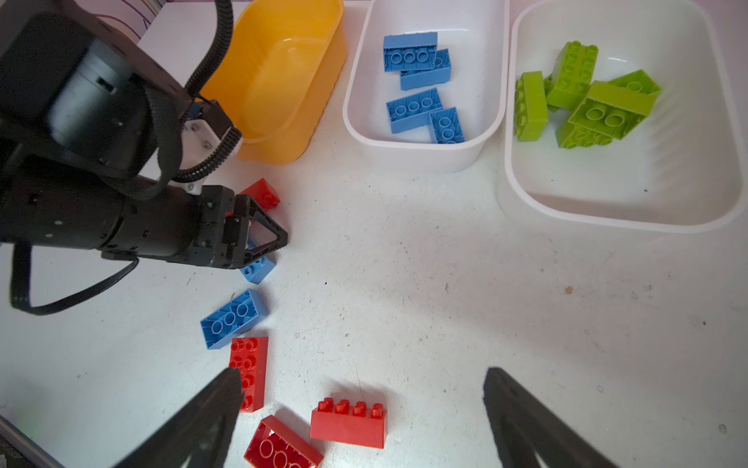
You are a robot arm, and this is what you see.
(1) Can you tell me the distance from the gripper's fingers to the yellow-orange container at <271, 85> (inches)?
Solution: 17.4
(2) how much left or right till im lined up with the blue studded plastic brick at <409, 49>
(Unit: inches) Positive means left.
Solution: -2.5
(3) What is the remaining forward travel for the fingers to reach the white tub at <471, 23> (inches)?
Solution: 14.8
(4) The red lego at <359, 428>: still ahead of the fingertips after they advance 1 inch in the direction they face?
Solution: yes
